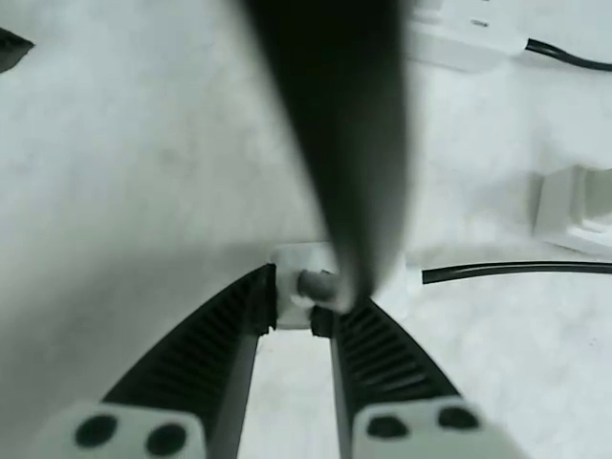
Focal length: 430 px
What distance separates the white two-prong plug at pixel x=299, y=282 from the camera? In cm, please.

Close to 12.9 cm.

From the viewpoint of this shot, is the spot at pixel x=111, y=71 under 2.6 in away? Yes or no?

No

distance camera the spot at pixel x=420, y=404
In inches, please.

Maybe 3.2 in.

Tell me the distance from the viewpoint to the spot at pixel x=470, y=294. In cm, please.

Approximately 17.4 cm.

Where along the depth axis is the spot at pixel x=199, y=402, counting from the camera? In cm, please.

The depth is 8.2 cm.

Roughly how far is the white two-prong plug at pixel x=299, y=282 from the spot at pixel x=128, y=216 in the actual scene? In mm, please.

They're about 71 mm apart.

